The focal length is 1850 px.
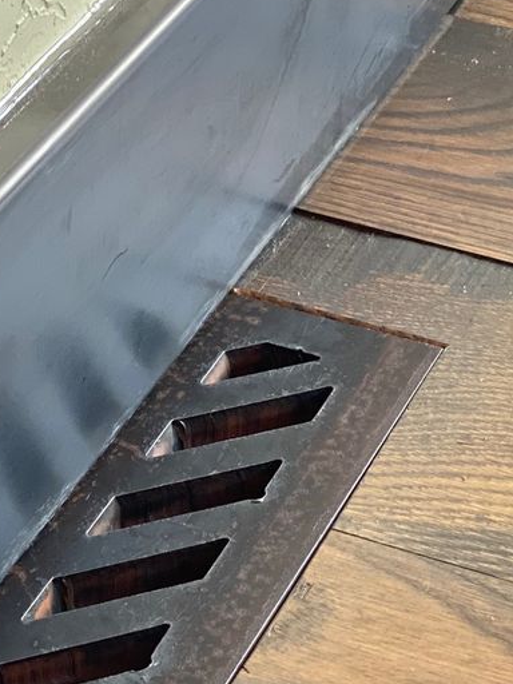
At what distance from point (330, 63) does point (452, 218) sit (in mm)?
113

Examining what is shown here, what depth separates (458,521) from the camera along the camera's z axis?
2.82 feet

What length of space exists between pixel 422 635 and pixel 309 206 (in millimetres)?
339

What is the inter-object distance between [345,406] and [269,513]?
88mm

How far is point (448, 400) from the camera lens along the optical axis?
3.05 ft

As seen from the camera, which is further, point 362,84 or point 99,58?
point 362,84

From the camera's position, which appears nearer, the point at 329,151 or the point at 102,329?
the point at 102,329

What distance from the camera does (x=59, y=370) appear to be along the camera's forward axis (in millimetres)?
836

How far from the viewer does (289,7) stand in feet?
3.30

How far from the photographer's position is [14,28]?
2.60 feet

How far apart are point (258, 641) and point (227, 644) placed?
0.01m

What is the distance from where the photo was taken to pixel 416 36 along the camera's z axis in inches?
46.9

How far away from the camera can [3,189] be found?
756 millimetres

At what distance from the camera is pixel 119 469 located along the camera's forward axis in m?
0.88

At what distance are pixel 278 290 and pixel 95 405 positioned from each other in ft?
0.53

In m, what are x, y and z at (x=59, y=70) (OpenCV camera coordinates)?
(-0.09, -0.12, 0.82)

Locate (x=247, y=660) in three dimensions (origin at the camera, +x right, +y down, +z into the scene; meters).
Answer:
(0.00, 0.14, 0.78)

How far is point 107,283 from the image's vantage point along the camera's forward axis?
2.84 feet

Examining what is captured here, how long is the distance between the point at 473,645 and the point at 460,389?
0.58ft

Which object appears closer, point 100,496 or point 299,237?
point 100,496

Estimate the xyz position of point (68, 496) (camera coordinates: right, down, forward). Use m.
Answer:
(-0.09, 0.07, 0.86)
